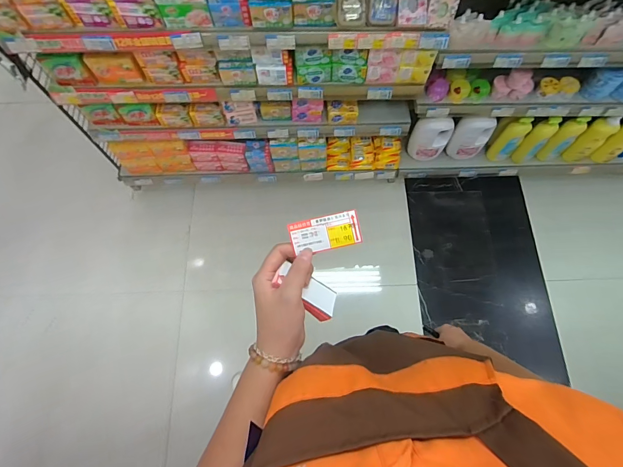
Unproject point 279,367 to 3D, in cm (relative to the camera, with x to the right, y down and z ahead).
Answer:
(-3.3, 14.6, 38.6)

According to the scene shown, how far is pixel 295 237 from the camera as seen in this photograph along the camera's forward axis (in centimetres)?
40.9

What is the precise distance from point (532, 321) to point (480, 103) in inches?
36.03

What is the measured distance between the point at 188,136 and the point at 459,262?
1.224 metres

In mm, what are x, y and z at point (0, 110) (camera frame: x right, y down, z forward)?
(-1435, -569, 1705)

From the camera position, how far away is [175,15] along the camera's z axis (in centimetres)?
89.4

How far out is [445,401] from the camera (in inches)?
11.67

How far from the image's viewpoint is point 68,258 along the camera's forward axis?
2028mm

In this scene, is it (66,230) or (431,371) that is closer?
(431,371)

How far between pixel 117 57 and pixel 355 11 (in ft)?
2.217

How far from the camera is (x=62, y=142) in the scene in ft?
6.344

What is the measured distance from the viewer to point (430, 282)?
58.70 inches

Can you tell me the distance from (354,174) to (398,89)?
0.439m

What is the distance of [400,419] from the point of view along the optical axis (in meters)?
0.287

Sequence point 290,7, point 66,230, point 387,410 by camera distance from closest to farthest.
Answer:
1. point 387,410
2. point 290,7
3. point 66,230

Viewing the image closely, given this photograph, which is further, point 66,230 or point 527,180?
point 66,230

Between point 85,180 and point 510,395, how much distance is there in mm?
2313

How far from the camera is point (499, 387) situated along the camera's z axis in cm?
30.2

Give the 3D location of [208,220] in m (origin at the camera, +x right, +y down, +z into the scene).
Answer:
(-0.469, -0.060, 1.653)

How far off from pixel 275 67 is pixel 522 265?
1279mm

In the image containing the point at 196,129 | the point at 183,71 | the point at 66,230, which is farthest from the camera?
the point at 66,230

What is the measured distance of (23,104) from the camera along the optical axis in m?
1.764
